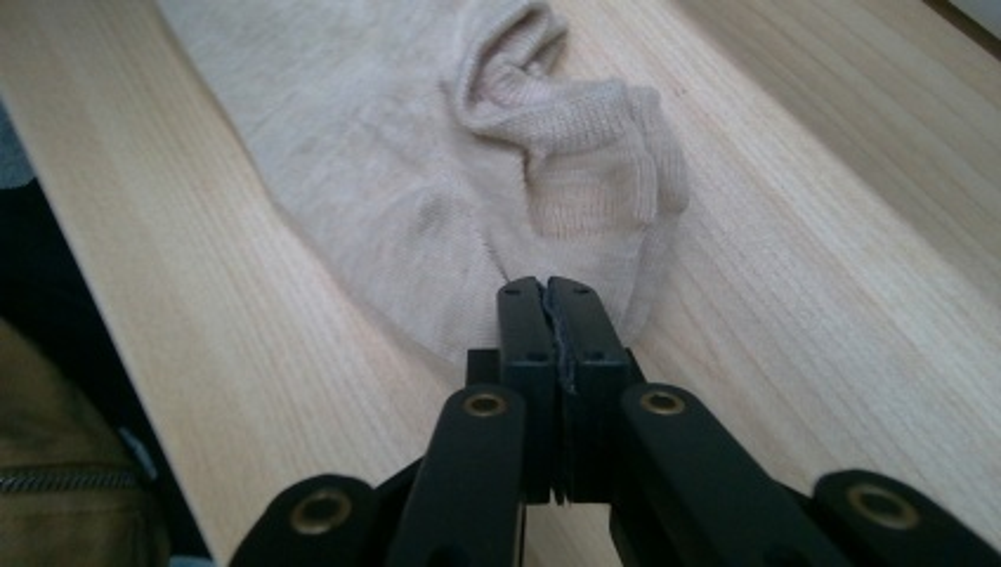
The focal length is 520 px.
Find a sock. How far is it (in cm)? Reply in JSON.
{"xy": [414, 178], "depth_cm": 13.3}
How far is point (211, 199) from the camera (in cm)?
14.3
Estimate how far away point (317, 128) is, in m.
0.144
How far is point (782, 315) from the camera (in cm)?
11.6
